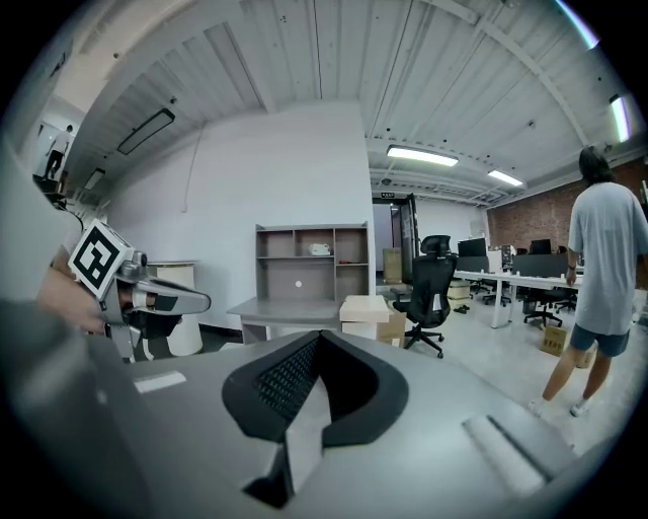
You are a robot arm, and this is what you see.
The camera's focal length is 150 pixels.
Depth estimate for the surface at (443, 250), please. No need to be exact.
1.2 meters, roughly.

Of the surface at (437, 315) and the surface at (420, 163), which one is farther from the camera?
I'd go with the surface at (420, 163).

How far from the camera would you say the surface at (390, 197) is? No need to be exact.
It's 3.3 meters away.

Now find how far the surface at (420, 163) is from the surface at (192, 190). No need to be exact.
Just about 3.7 meters.

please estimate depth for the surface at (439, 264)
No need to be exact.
Its depth is about 1.2 meters.

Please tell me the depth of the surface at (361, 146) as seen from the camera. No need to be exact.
About 1.3 meters from the camera.

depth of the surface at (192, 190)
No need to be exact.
1.3 meters, roughly.

